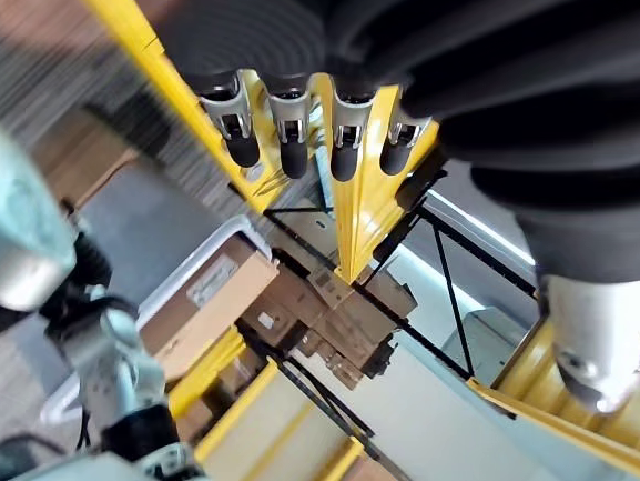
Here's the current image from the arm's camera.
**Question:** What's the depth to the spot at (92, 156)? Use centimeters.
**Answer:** 73.7cm

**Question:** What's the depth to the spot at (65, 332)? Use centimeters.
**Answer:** 38.4cm

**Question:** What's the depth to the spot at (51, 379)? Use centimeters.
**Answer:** 63.6cm

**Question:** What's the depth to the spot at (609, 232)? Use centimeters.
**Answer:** 8.4cm

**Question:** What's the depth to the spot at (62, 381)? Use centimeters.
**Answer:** 63.7cm

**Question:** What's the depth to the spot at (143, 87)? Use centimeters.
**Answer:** 94.3cm

